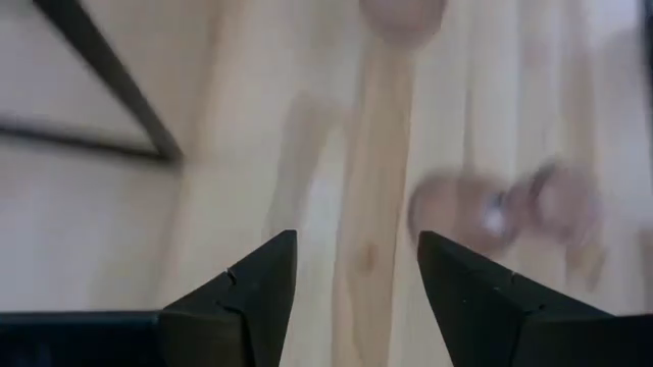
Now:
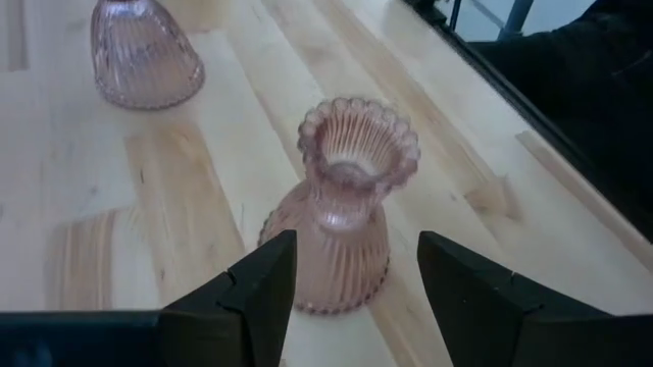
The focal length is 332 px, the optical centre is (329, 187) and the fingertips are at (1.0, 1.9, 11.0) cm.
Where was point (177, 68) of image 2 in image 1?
[420, 9]
